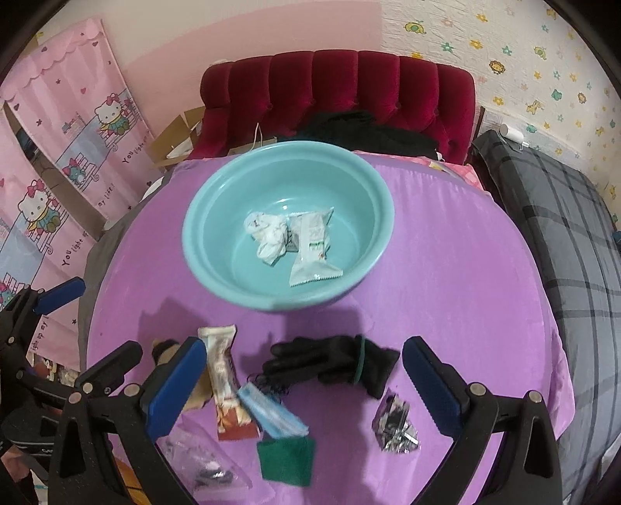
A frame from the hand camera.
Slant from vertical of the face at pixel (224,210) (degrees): 21
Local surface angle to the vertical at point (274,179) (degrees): 26
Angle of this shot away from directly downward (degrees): 32
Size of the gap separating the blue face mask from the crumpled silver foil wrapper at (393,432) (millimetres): 76
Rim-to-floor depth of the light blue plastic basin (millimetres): 95
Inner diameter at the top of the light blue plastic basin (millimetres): 253
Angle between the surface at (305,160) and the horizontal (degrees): 59
